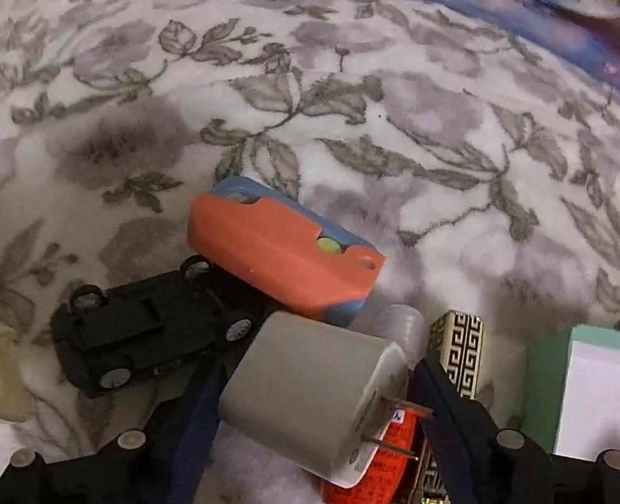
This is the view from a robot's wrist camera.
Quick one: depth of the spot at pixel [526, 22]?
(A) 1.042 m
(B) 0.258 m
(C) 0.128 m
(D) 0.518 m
(B)
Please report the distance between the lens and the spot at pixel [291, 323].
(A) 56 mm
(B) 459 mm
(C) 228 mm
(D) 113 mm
(D)
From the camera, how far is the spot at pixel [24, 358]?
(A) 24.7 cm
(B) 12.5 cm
(B)
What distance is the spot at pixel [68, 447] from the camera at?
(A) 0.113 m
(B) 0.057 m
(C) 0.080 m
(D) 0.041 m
(A)
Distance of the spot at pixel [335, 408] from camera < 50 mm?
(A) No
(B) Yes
(A)
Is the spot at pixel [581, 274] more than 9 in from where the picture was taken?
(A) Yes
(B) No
(B)
